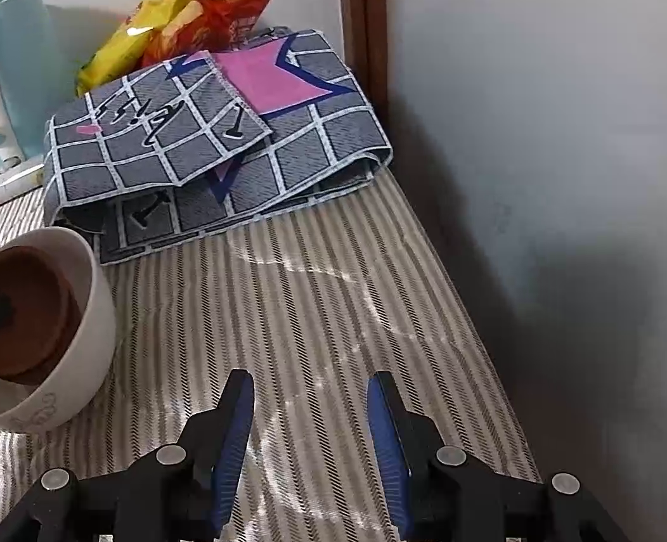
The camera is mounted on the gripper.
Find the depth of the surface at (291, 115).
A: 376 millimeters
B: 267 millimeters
B
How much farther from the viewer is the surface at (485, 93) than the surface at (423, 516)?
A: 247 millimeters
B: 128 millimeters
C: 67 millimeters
A
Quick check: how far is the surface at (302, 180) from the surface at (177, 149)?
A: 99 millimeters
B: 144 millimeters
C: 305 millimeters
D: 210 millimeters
A
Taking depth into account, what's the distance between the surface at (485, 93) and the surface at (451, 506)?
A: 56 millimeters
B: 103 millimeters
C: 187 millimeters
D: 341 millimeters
D
